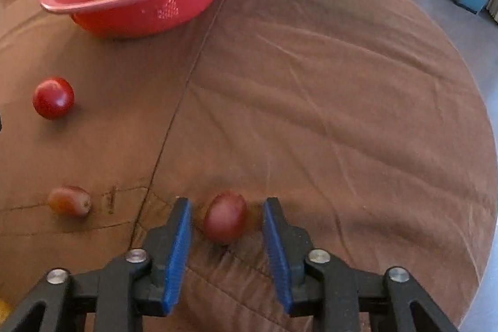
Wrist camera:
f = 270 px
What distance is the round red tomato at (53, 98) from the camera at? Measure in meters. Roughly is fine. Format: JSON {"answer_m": 0.15}
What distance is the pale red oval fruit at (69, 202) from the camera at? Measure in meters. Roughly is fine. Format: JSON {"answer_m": 0.12}
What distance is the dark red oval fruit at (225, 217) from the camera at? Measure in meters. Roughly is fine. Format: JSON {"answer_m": 0.11}
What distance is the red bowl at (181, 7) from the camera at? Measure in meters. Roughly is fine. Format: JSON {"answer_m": 0.19}
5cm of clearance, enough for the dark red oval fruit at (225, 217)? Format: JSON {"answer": true}
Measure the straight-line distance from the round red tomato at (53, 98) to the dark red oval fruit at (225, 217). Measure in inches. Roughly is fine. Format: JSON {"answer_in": 5}
